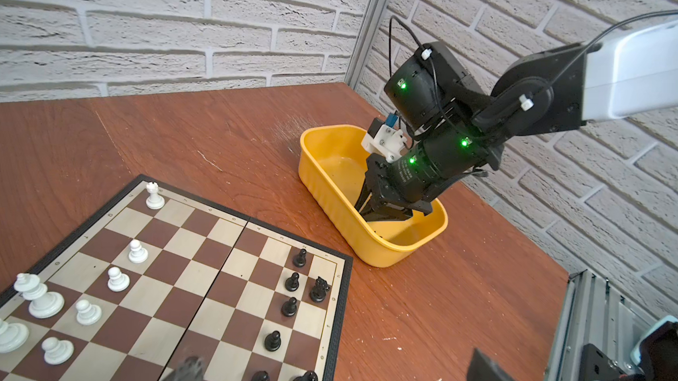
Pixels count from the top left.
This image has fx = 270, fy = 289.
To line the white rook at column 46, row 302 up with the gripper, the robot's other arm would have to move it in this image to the right.
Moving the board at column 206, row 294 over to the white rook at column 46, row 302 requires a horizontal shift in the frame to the left.
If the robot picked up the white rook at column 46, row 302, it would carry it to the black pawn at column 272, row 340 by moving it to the right in the frame.
